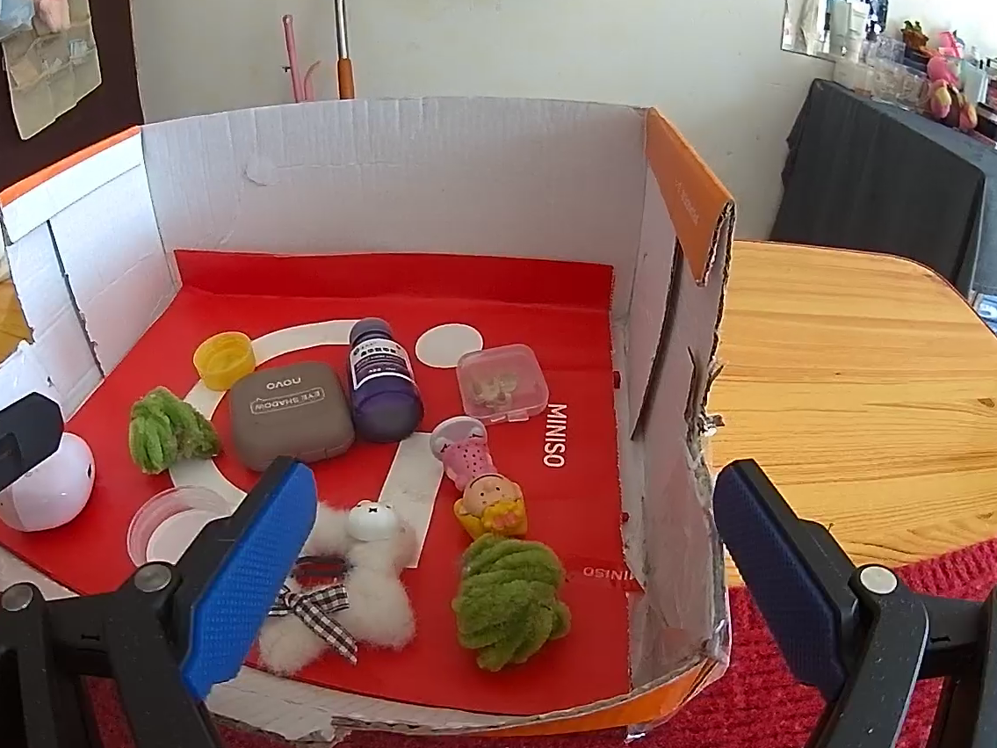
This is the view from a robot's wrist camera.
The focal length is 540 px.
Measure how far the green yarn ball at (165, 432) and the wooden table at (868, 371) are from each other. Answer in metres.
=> 0.316 metres
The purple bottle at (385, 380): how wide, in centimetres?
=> 2.4 centimetres
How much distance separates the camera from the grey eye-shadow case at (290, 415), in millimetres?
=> 176 millimetres
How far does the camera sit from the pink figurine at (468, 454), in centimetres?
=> 16.6 centimetres
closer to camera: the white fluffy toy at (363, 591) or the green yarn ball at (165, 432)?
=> the white fluffy toy
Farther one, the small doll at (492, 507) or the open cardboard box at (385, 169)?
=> the open cardboard box
